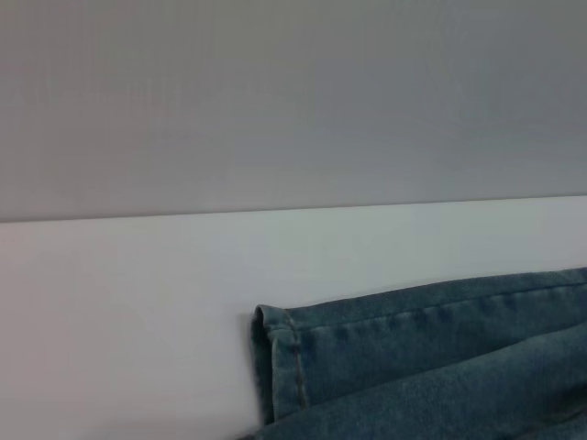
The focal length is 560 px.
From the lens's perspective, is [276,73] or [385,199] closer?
[276,73]

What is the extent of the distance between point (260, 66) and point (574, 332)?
252 mm

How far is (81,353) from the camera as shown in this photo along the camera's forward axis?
27.9cm

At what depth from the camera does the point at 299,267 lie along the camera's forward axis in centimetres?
35.2

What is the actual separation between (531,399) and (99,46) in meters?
0.286

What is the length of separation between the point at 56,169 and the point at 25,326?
0.088 m

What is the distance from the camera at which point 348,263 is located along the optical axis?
364mm

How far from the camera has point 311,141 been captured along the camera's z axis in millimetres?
349

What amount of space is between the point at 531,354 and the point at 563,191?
0.200 metres

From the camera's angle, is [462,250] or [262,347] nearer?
[262,347]

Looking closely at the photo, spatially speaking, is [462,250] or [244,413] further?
[462,250]

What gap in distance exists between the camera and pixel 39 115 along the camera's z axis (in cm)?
28.6

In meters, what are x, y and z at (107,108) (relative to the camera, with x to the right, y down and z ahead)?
(-0.093, -0.059, 0.293)

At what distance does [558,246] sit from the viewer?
1.385ft

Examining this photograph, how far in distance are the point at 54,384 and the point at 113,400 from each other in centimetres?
2.8

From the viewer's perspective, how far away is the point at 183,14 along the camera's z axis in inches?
10.42

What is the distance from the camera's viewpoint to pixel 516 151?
41.3cm

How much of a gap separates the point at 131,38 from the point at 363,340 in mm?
197

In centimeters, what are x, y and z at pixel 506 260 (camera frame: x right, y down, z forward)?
(15.5, 2.7, 39.8)

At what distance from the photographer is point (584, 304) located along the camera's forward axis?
37.4 centimetres

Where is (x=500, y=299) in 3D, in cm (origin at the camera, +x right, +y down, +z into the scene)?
(13.5, 4.9, 35.8)
